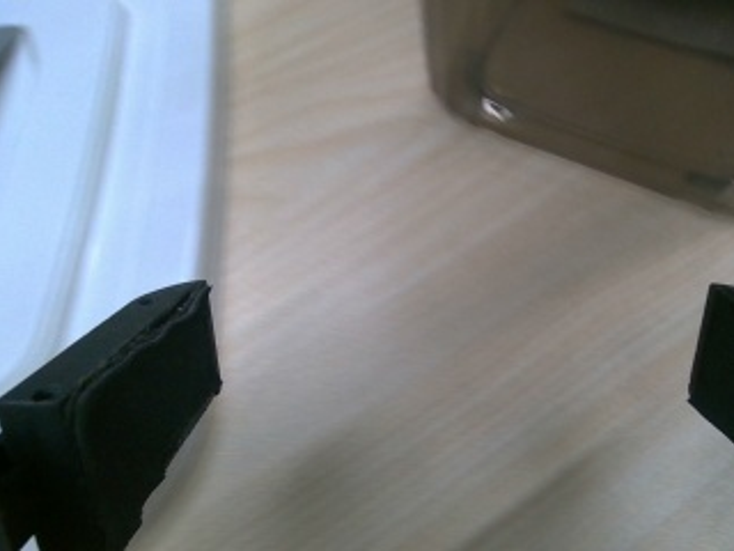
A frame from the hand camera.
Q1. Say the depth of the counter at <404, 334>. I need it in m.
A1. Close to 0.134 metres.

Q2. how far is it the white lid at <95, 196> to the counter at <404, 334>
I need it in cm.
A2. 10.9 centimetres or so.

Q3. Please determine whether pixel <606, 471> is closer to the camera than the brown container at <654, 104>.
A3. yes

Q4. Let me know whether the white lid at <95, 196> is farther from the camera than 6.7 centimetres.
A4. yes

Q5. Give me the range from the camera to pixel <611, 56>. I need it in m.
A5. The camera is 0.176 metres from pixel <611, 56>.

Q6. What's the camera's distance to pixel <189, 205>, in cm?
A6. Its depth is about 15.9 centimetres.

